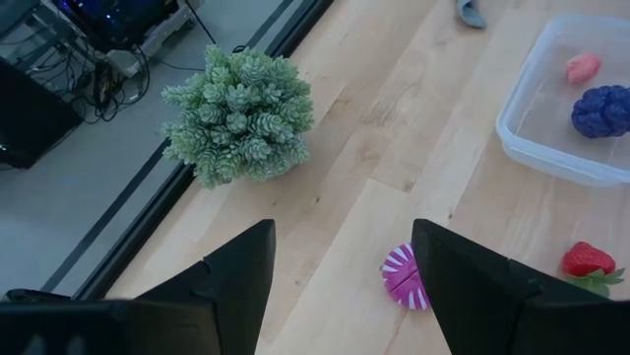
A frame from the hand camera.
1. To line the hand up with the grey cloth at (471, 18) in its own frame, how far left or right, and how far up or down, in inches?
7.4 to the right, 4.5 up
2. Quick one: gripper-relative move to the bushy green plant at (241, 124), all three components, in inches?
3.0 to the left, 0.3 up, 6.9 forward
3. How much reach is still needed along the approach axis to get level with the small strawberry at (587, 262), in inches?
4.3
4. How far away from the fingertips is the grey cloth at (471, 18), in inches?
16.7
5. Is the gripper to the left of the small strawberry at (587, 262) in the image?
yes
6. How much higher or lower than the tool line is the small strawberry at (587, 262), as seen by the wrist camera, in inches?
3.4 down
